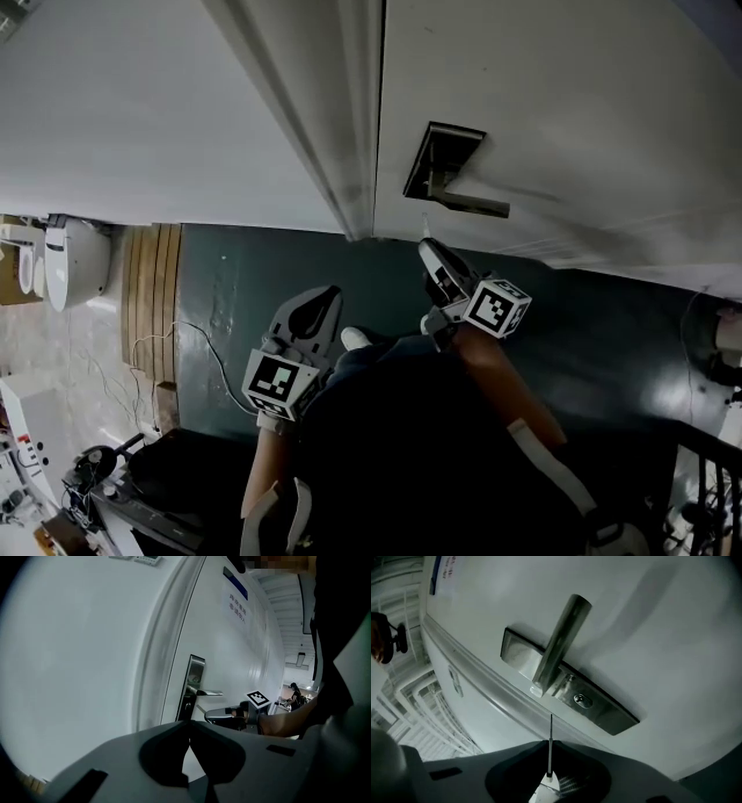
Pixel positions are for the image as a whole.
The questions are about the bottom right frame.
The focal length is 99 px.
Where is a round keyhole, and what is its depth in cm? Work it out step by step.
Position in the image: (581, 700)
Edge pixels: (574, 694), (590, 707)
Apparent size = sqrt((590 - 574)^2 + (707 - 694)^2) = 21 px
Real size ≈ 4.0 cm
Distance = focal length * real size / apparent size = 99 * 4.0 / 21 = 18.9 cm
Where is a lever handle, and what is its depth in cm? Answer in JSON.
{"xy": [562, 643], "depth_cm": 9.5}
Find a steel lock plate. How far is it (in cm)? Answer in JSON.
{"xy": [602, 713], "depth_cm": 18.7}
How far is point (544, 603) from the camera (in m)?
0.126
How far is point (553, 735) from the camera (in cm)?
28.5
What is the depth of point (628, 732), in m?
0.195
